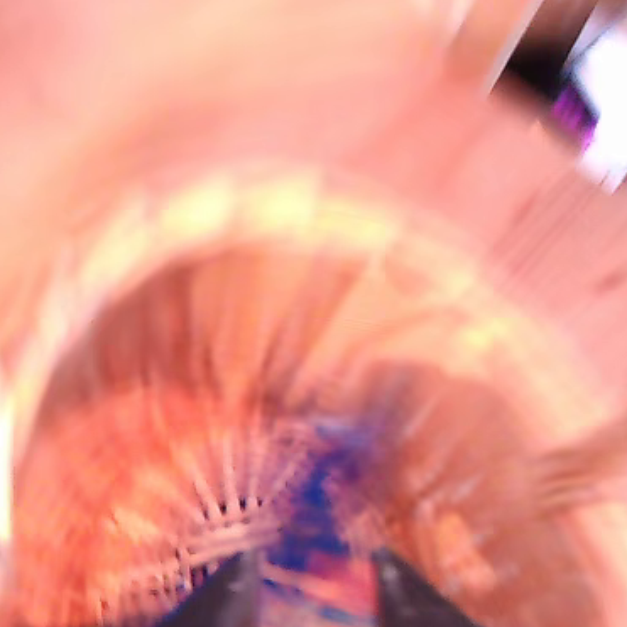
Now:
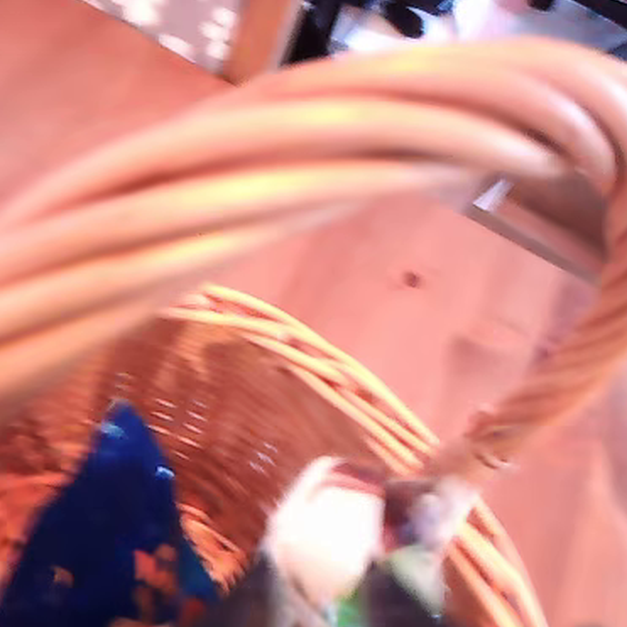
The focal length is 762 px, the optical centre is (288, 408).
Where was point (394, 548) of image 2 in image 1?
moved
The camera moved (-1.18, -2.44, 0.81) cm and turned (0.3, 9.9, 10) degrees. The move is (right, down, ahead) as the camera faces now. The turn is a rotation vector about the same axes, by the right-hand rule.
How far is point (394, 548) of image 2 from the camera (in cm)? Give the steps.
Match in image 1: it moved, so can't triangulate
Depth by eye: about 13.2 cm
